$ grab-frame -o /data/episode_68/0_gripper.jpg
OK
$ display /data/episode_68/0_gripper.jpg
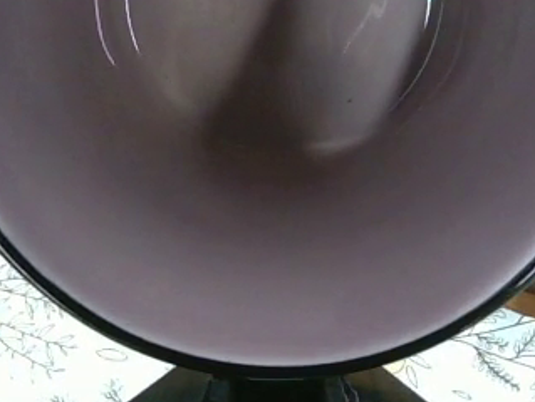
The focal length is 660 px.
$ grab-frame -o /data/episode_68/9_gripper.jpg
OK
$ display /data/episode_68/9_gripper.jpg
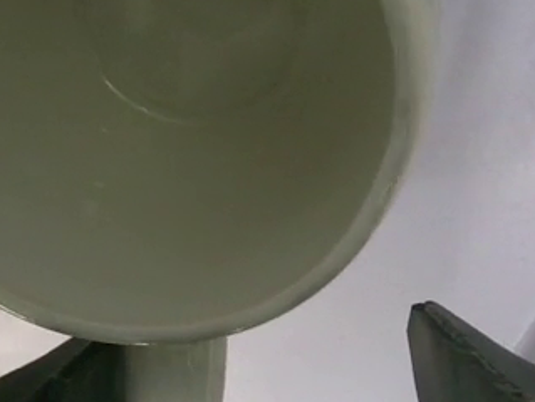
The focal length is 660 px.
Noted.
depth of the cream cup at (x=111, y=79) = 14.8 centimetres
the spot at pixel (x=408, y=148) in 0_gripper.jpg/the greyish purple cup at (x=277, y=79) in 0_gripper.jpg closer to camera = the spot at pixel (x=408, y=148) in 0_gripper.jpg
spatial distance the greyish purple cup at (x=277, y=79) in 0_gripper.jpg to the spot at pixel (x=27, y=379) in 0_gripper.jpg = 15.4 centimetres
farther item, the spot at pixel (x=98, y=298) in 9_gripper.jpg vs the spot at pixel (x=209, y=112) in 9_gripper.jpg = the spot at pixel (x=209, y=112) in 9_gripper.jpg
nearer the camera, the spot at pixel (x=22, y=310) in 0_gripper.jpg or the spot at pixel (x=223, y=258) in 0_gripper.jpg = the spot at pixel (x=223, y=258) in 0_gripper.jpg
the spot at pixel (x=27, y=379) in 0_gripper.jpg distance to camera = 23.3 centimetres
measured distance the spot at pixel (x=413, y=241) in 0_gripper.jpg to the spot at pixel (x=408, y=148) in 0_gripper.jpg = 2.6 centimetres
